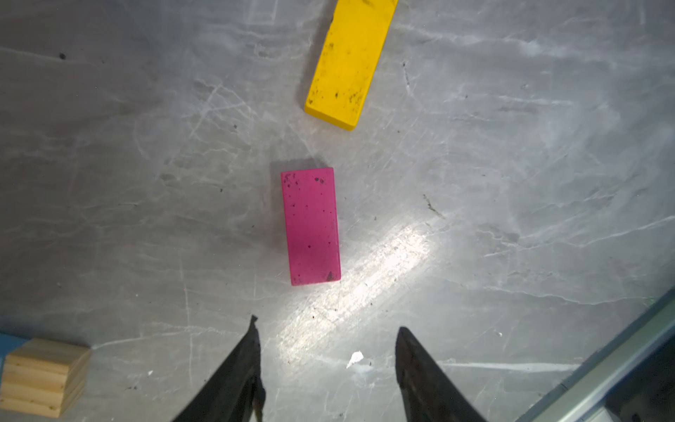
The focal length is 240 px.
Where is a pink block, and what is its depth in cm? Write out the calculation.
Position in the image: (308, 188)
Edge pixels: (306, 170), (317, 282)
Apparent size = √((317 − 306)² + (282 − 170)²) = 113 px
True size ≈ 6.0 cm
Distance = focal length × true size / apparent size = 240 × 6.0 / 113 = 12.7 cm
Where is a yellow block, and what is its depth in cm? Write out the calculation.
Position in the image: (362, 18)
Edge pixels: (322, 48), (376, 66)
Apparent size = √((376 − 322)² + (66 − 48)²) = 57 px
True size ≈ 2.9 cm
Distance = focal length × true size / apparent size = 240 × 2.9 / 57 = 12.2 cm
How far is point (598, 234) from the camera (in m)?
0.168
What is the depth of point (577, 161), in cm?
16.0
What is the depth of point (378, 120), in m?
0.143
